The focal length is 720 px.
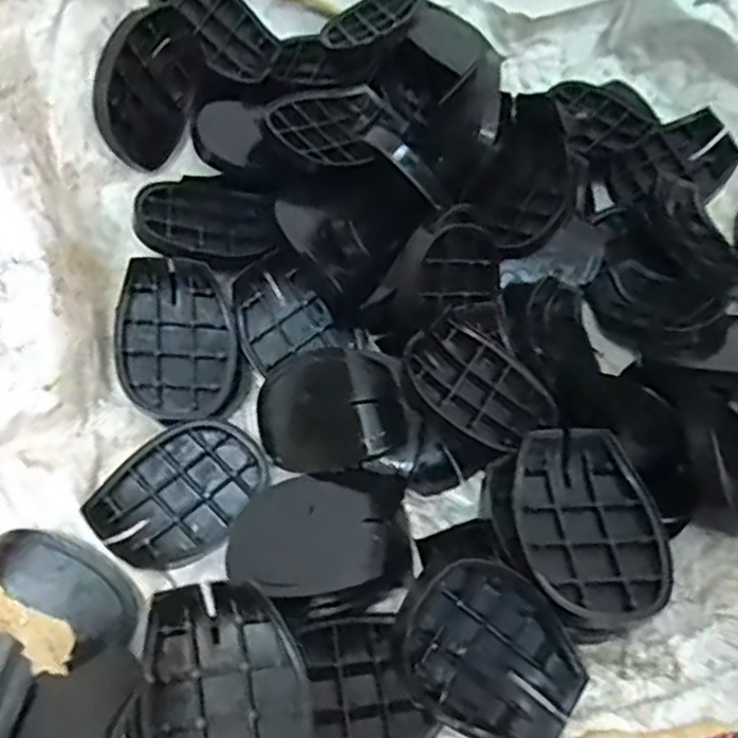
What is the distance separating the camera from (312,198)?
0.619 metres

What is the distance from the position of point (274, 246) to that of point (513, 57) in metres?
0.410

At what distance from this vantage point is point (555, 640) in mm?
433

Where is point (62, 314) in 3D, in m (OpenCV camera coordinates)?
(-0.226, -0.040, 0.528)

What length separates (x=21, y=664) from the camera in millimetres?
342

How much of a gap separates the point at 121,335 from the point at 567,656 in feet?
1.281

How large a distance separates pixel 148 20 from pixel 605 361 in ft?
1.629

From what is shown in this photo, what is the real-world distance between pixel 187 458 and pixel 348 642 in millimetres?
183

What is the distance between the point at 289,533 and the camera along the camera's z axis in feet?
1.601

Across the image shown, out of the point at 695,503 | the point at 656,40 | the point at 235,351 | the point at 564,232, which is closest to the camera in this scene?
the point at 695,503

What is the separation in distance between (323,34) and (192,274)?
0.312m

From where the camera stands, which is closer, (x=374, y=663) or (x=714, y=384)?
(x=374, y=663)

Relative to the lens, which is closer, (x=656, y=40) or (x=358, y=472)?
(x=358, y=472)

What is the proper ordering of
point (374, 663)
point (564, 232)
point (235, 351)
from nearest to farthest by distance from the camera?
point (374, 663), point (235, 351), point (564, 232)

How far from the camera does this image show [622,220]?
681mm

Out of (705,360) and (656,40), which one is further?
(656,40)

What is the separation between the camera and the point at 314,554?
0.481 metres

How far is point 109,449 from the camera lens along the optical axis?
0.546m

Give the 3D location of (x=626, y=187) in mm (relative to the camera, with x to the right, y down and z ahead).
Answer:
(250, -176, 695)

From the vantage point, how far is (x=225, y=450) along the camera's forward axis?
542 millimetres

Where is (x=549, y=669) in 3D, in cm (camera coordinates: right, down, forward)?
(10.9, 18.1, 43.1)

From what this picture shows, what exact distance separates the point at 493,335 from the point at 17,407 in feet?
1.158

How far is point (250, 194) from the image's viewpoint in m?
0.620
